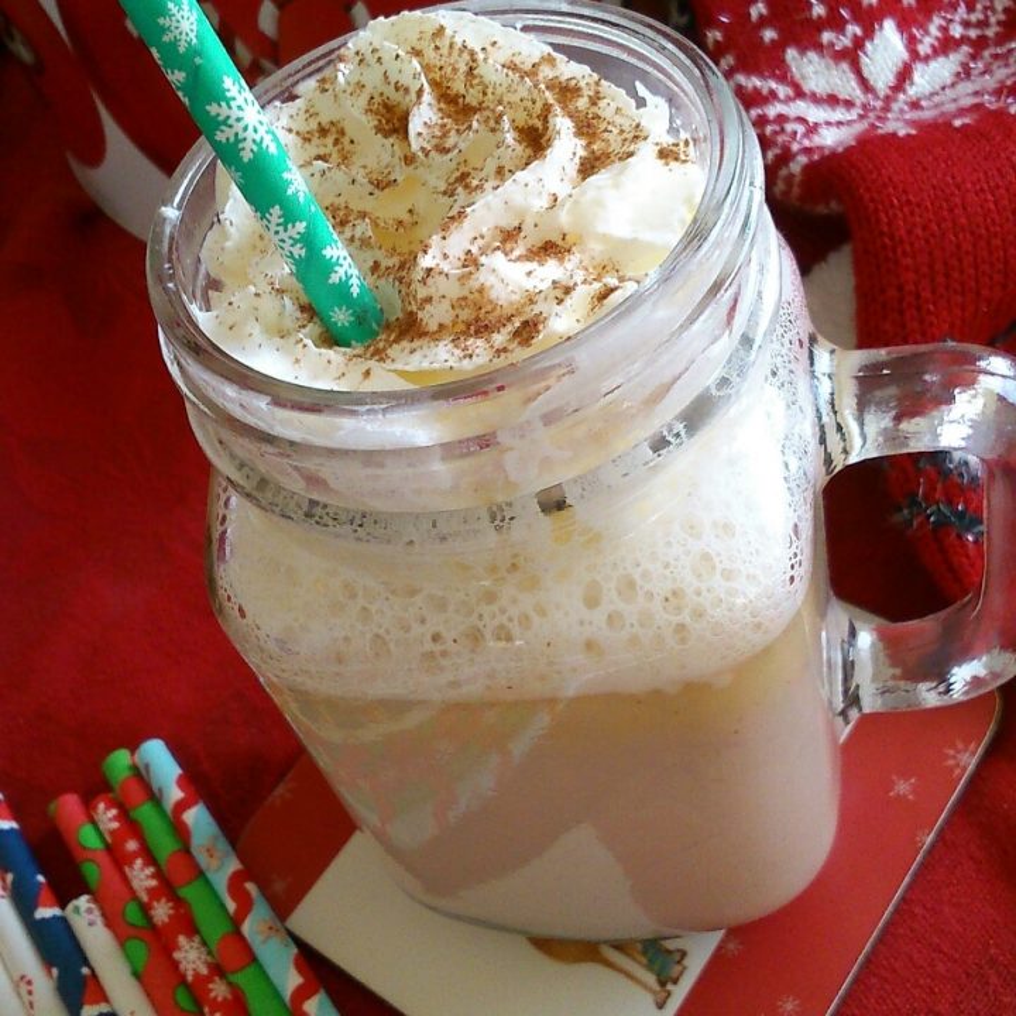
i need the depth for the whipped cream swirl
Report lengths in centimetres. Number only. 22.2
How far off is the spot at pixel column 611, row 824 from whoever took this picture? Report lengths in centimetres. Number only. 24.1
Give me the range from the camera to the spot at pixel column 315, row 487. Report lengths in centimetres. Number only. 21.0
